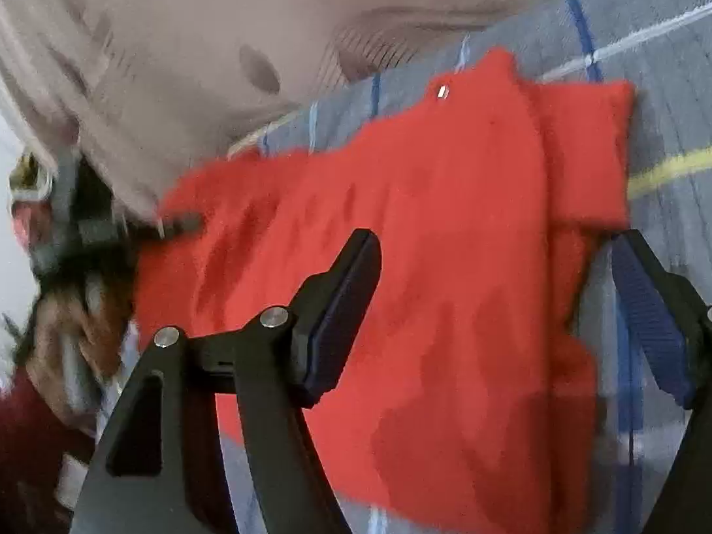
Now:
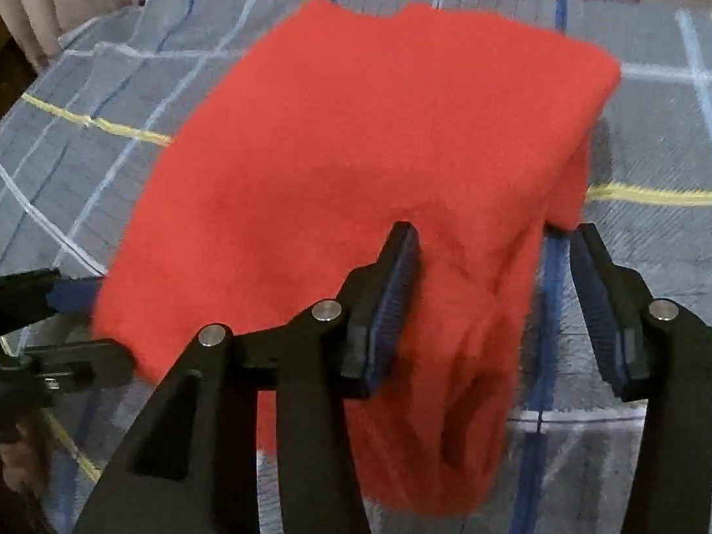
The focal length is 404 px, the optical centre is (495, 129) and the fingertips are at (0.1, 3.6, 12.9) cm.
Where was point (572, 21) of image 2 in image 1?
[588, 7]
